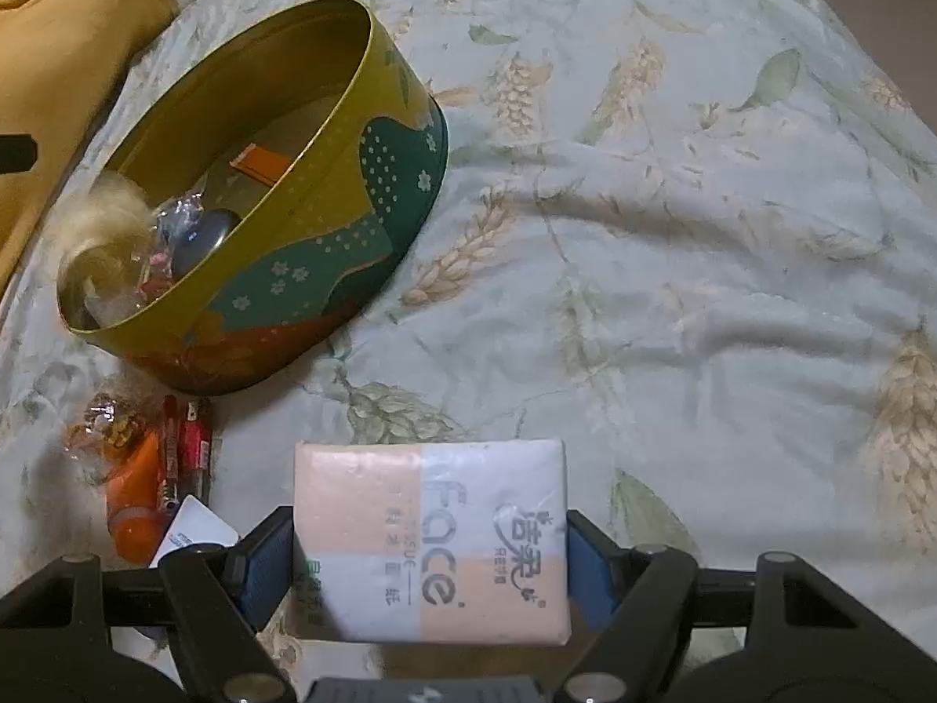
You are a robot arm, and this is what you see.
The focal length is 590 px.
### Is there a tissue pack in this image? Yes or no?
Yes

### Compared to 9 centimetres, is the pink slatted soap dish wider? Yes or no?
Pink slatted soap dish not found

